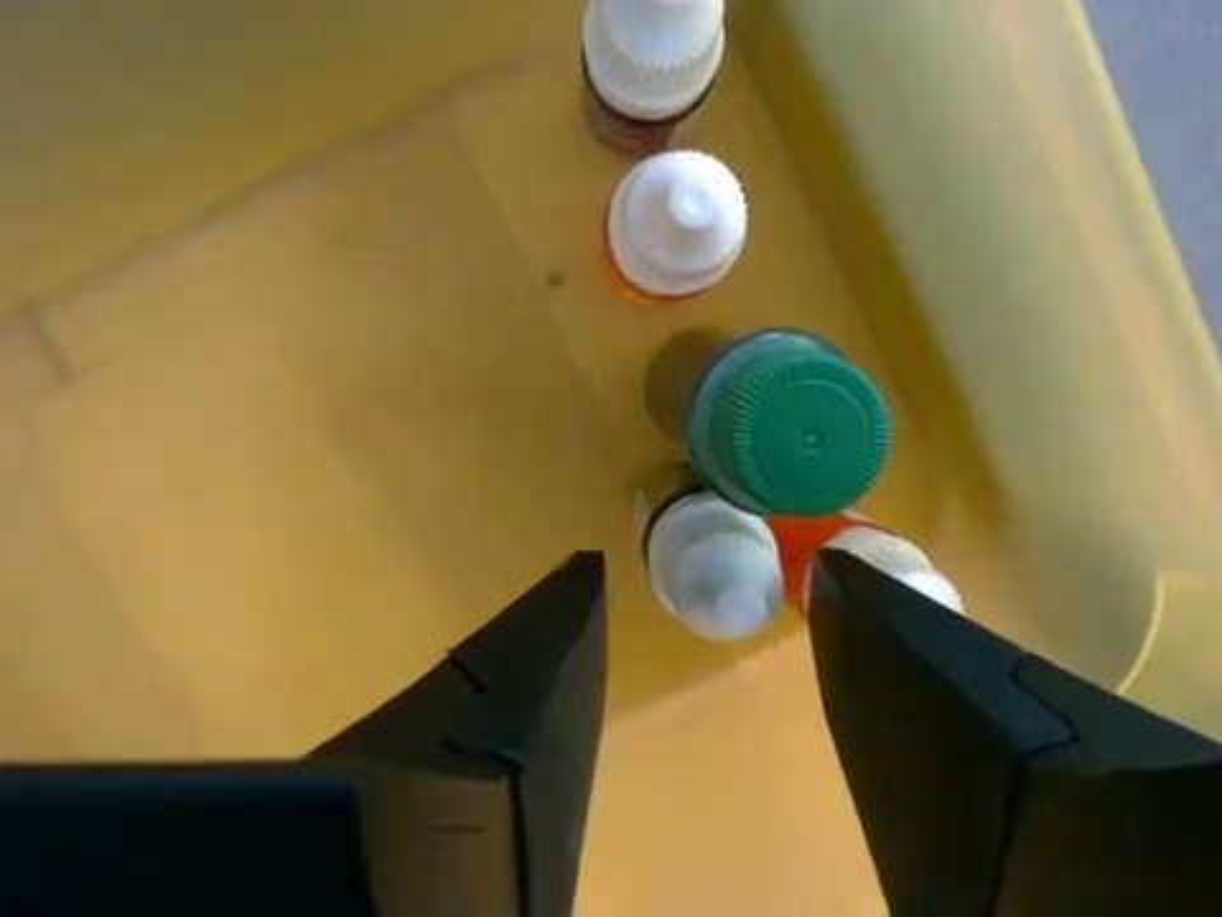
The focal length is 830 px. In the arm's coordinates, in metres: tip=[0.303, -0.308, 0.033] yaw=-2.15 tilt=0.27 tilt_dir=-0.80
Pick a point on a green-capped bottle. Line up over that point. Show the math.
Green-capped bottle: at (787, 429)
Spot straight below the gripper: (724, 596)
Gap right in the picture ≈ 0.001 m
Gap up in the picture ≈ 0.024 m
Picture right, in the arm's axes = (cos(yaw), sin(yaw)) = (cos(-2.15), sin(-2.15)) = (-0.547, -0.837)
Picture up, in the arm's axes = (-sin(yaw), cos(yaw)) = (0.837, -0.547)
Move = gap right × picture right + gap up × picture up = 0.001 × (-0.547, -0.837) + 0.024 × (0.837, -0.547) = (0.020, -0.014) m
Target = tip + move = (0.303, -0.308) + (0.020, -0.014) = (0.323, -0.322) m
Length of the move = √(0.020² + (-0.014)²) = 0.024 m
Already lined up (within 0.02 m)? 0.024 ≥ 0.02, so no
